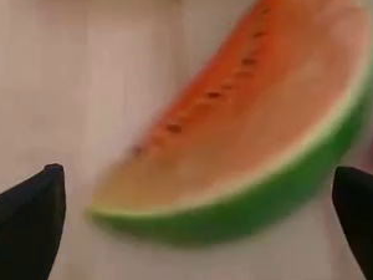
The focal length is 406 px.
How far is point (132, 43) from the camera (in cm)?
18.5
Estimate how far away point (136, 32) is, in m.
0.188
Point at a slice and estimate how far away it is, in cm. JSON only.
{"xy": [253, 122], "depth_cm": 13.6}
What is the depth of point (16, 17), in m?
0.191
